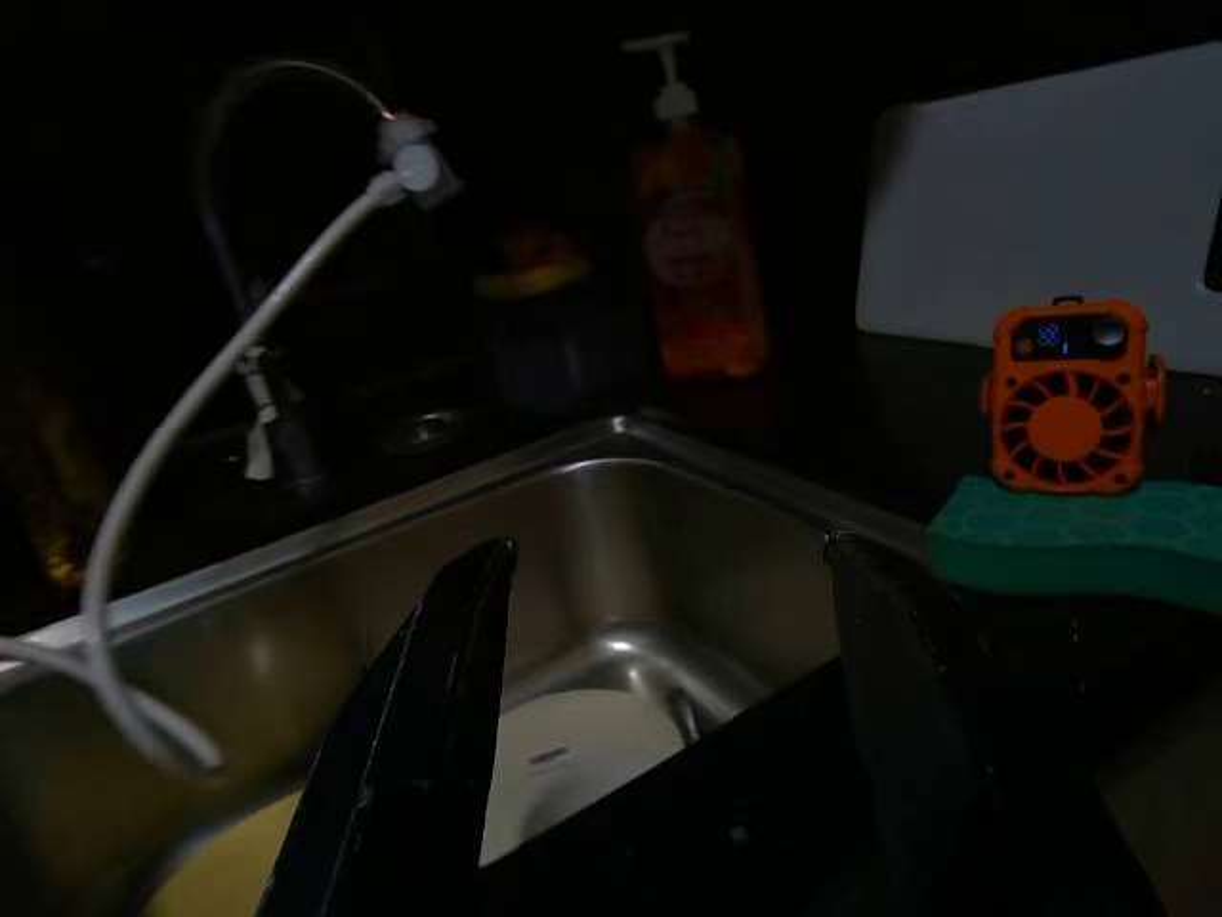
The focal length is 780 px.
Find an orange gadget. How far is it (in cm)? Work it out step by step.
Location: (1072, 396)
Endpoints: (1073, 300), (1073, 491)
Size in pixels = 491 − 300 = 191 px
True size ≈ 8.4 cm
Depth = focal length × true size / size in pixels = 780 × 8.4 / 191 = 34.3 cm
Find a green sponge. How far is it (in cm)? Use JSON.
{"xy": [1148, 543], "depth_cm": 29.8}
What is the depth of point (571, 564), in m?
0.655
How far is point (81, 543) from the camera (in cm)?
54.7
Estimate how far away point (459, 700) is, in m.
0.076
